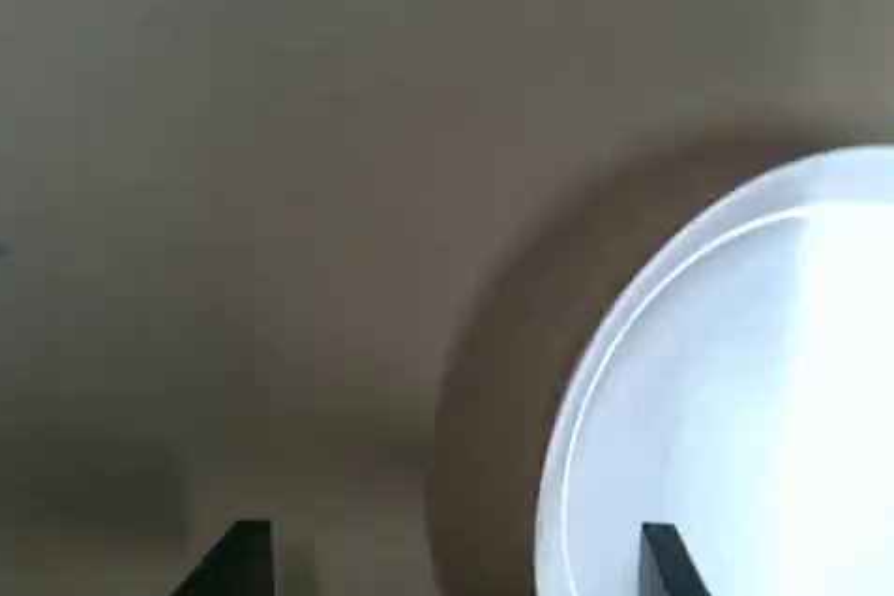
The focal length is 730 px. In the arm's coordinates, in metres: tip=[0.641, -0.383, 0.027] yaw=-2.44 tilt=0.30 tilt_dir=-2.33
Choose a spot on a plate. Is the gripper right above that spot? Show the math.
Plate: pixel (838, 385)
Spot straight below the gripper: (436, 502)
Gap right in the picture ≈ 0.117 m
Gap up in the picture ≈ 0.023 m
Picture right, in the arm's axes = (cos(yaw), sin(yaw)) = (cos(-2.44), sin(-2.44)) = (-0.764, -0.645)
Picture up, in the arm's axes = (-sin(yaw), cos(yaw)) = (0.645, -0.764)
Move = gap right · picture right + gap up · picture up = 0.117 · (-0.764, -0.645) + 0.023 · (0.645, -0.764) = (-0.075, -0.093) m
Goal = tip + move = (0.641, -0.383) + (-0.075, -0.093) = (0.566, -0.476) m
Length of the move = √((-0.075)² + (-0.093)²) = 0.119 m
Lined up (within 0.02 m)? 0.119 ≥ 0.02, so no
